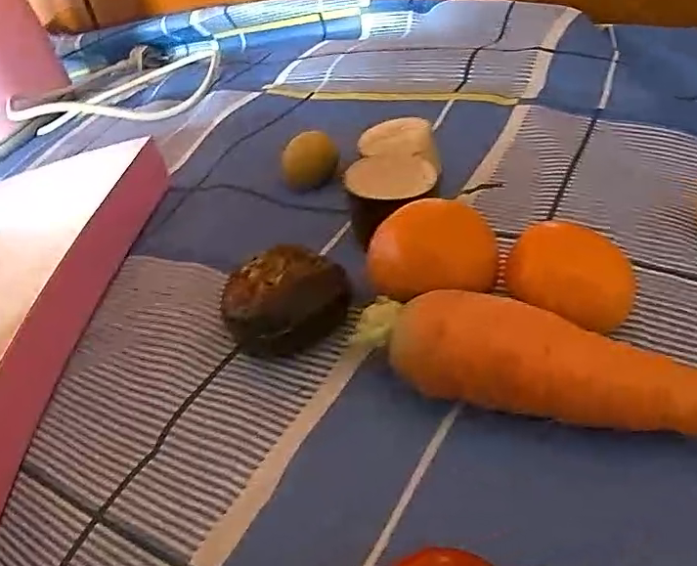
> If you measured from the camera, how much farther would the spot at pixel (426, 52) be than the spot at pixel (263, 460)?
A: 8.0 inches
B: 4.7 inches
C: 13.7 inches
A
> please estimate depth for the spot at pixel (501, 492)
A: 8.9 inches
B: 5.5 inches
B
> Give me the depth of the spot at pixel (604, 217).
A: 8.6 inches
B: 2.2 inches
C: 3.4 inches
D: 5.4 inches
A
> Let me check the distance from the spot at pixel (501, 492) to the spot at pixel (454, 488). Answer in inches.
0.5 inches
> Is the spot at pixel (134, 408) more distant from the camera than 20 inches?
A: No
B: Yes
A
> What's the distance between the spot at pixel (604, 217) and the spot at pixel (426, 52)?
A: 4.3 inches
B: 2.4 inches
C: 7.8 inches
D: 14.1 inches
C
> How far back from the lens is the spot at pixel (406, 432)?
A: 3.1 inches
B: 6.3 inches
B
